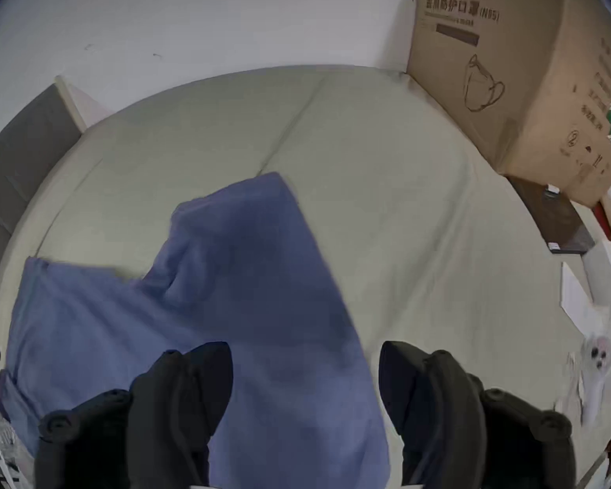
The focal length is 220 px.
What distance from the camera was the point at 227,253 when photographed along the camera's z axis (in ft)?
0.679

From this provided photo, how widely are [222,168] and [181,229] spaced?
0.412ft

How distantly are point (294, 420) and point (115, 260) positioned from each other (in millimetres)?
271

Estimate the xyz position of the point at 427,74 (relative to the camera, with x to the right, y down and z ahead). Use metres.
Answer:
(0.360, -0.505, 0.469)

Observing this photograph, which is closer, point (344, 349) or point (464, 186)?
point (344, 349)

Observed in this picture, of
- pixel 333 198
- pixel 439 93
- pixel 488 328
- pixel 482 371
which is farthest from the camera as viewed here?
pixel 439 93

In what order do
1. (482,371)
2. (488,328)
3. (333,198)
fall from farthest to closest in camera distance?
1. (333,198)
2. (488,328)
3. (482,371)

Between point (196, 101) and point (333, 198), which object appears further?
point (196, 101)

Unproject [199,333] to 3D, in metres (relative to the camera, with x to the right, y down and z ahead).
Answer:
(-0.096, 0.081, 0.178)

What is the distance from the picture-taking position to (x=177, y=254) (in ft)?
0.638

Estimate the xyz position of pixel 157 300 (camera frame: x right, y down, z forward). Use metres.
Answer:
(-0.149, 0.055, 0.188)

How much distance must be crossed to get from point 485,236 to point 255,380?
0.287 m

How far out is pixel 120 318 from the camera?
17.2 centimetres

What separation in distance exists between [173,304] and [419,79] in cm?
83.7

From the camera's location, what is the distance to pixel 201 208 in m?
0.216

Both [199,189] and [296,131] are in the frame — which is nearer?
[199,189]

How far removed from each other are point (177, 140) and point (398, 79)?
0.634 metres

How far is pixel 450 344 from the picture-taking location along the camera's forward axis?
154 mm

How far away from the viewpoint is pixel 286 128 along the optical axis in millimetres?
335

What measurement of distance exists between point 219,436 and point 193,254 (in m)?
0.163

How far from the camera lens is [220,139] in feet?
1.088

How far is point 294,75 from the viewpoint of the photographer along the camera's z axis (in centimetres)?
52.2

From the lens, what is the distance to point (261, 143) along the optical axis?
12.35 inches
